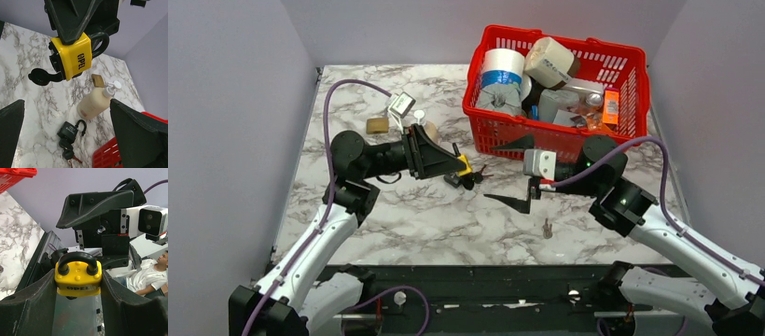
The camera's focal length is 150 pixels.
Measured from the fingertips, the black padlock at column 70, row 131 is 13 in away.
